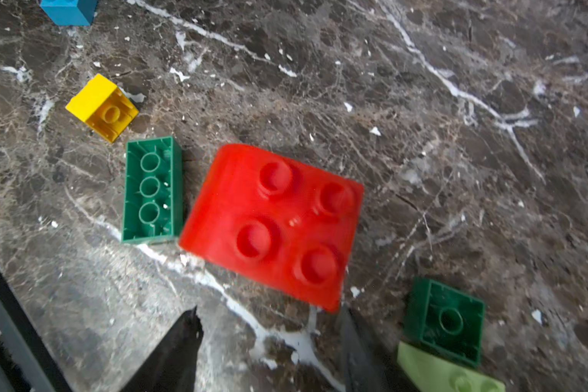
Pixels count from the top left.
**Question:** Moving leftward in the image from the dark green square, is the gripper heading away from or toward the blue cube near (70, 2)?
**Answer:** toward

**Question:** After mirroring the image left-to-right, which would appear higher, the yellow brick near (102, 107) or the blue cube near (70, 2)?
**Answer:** the blue cube

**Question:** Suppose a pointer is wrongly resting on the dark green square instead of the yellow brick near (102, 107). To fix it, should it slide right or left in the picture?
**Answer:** left

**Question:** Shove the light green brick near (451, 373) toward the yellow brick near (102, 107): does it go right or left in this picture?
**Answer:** left

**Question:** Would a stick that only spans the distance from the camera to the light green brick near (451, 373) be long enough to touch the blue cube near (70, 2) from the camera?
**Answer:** no

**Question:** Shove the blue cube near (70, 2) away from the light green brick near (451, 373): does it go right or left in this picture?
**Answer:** left

